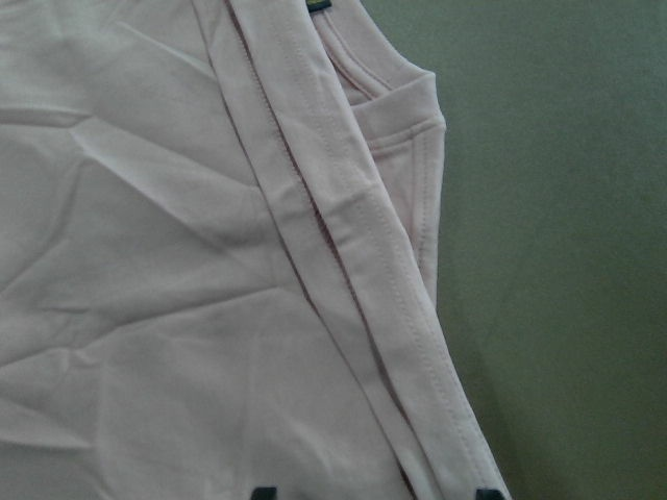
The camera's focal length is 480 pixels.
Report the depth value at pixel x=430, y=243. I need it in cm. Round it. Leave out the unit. 18
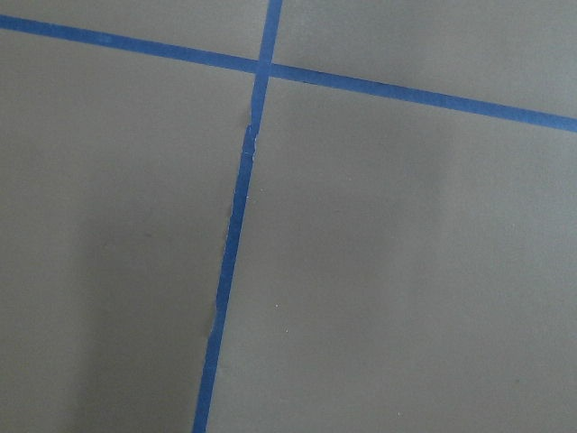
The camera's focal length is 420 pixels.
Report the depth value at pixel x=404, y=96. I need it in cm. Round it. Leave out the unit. 32
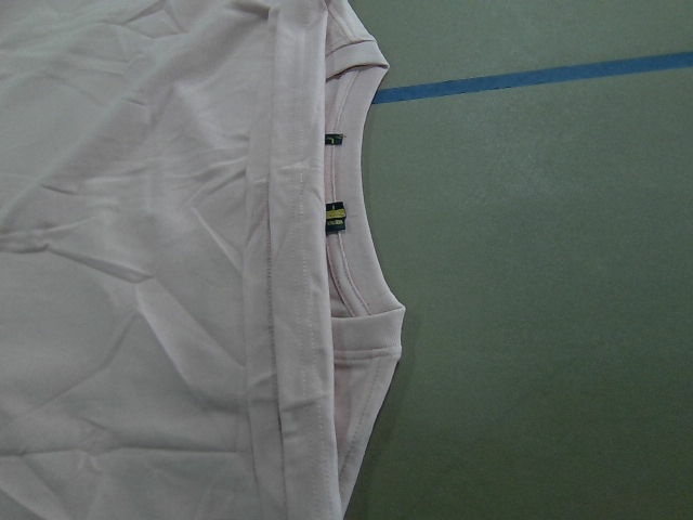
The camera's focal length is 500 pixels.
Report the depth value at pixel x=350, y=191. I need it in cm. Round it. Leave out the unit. 28
